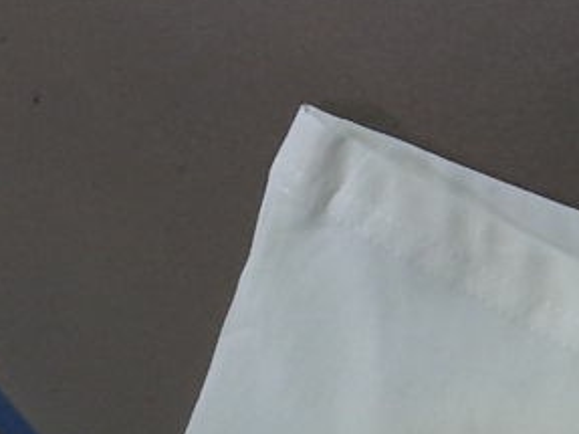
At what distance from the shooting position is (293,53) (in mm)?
242

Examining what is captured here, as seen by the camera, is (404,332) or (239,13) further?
(239,13)

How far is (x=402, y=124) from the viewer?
23.0 centimetres

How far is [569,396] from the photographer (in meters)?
0.21

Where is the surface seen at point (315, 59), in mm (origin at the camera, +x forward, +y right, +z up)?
(240, 7, 40)

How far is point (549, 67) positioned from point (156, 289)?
0.12 meters

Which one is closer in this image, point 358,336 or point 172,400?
point 358,336

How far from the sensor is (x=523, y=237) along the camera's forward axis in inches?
8.35

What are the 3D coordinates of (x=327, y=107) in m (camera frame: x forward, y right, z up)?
(0.238, 0.010, 0.028)

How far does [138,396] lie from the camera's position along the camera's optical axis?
0.26 metres

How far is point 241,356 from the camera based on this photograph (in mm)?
242

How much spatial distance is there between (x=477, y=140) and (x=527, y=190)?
0.02 metres

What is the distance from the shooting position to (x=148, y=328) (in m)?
0.26

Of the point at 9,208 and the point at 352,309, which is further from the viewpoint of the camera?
the point at 9,208

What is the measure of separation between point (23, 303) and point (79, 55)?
0.07 m

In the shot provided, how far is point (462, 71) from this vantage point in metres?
0.22

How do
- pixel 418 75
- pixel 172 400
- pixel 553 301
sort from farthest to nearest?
pixel 172 400 > pixel 418 75 > pixel 553 301

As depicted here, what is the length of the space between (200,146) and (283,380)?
66 millimetres

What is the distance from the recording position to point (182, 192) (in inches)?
9.97

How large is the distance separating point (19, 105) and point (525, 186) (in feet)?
0.48

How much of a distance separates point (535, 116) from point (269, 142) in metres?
0.07

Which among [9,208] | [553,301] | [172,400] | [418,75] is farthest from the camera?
[9,208]

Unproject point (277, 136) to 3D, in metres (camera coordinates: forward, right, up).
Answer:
(0.243, -0.003, 0.021)
